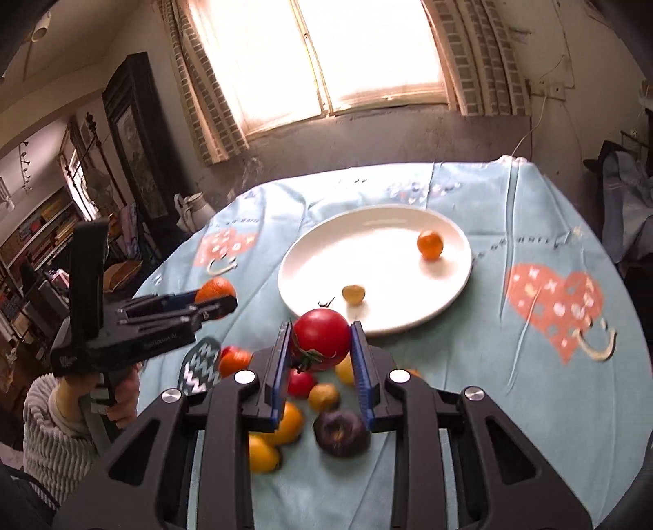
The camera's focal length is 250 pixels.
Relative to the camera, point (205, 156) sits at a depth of 109.8 cm.
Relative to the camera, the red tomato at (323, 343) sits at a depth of 11.1 cm.
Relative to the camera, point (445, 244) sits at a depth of 32.0 cm.
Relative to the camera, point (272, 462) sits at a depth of 15.8 cm.
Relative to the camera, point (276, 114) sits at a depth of 114.1 cm.
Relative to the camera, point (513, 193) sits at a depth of 36.0 cm.
